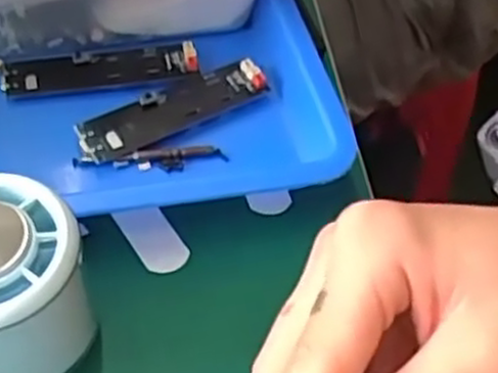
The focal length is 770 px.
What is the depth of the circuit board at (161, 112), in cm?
34.6
